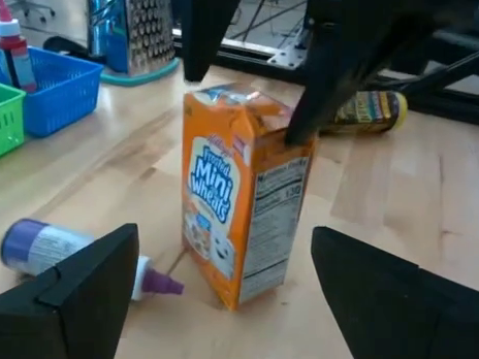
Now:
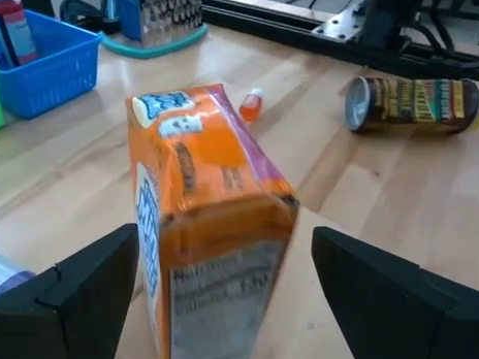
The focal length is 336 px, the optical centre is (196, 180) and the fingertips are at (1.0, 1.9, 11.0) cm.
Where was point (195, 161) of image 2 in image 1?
[259, 111]
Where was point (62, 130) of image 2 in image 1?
[77, 145]
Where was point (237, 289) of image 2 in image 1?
[284, 196]
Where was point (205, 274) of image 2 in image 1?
[271, 181]
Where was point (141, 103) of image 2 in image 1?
[202, 93]
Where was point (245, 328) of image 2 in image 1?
[287, 234]
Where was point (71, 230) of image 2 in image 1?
[113, 217]
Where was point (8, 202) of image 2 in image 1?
[50, 201]
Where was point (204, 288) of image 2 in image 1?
[270, 193]
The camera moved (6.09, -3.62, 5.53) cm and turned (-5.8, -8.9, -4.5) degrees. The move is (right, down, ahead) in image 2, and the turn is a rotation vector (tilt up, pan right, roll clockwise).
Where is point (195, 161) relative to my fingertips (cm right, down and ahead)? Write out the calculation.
Match in image 1: (259, 111)
Lens distortion: small
Corrected for the turn = (259, 111) rotated by (5.8, 8.9, 4.5) degrees = (325, 78)
Parallax in x = 325 − 195 = 130 px
Pixels from centre = 325 − 196 = 129 px
Depth = (focal length × move right − pixels from centre × move ahead) ÷ parallax = (336 × 6.09 − 129 × 5.53) ÷ 130 = (2046.24 − 713.37) ÷ 130 = 1332.87 ÷ 130 = 10.3 cm
Right of the camera = (x − centre x) × depth ÷ focal length = (195 − 196) × 10.3 ÷ 336 = 0.0 cm
Down from the camera = (y − centre y) × depth ÷ focal length = (161 − 180) × 10.3 ÷ 336 = -0.6 cm
From the fingertips = (right, down, depth) − fingertips = (0.0, -0.6, 10.3) − (1.0, 1.9, 11.0) = (-1.0, -2.5, -0.7) cm
Between the fingers? no
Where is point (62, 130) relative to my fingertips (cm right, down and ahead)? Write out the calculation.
Match in image 1: (77, 145)
Lens distortion: small
Corrected for the turn = (77, 145) rotated by (5.8, 8.9, 4.5) degrees = (136, 105)
Parallax in x = 136 − 62 = 74 px
Pixels from centre = 136 − 196 = -60 px
Depth = (focal length × move right − pixels from centre × move ahead) ÷ parallax = (336 × 6.09 − (-60) × 5.53) ÷ 74 = (2046.24 − (-331.8)) ÷ 74 = 2378.04 ÷ 74 = 32.1 cm
Right of the camera = (x − centre x) × depth ÷ focal length = (62 − 196) × 32.1 ÷ 336 = -12.8 cm
Down from the camera = (y − centre y) × depth ÷ focal length = (130 − 180) × 32.1 ÷ 336 = -4.8 cm
From the fingertips = (right, down, depth) − fingertips = (-12.8, -4.8, 32.1) − (1.0, 1.9, 11.0) = (-13.8, -6.7, 21.1) cm
Between the fingers? no
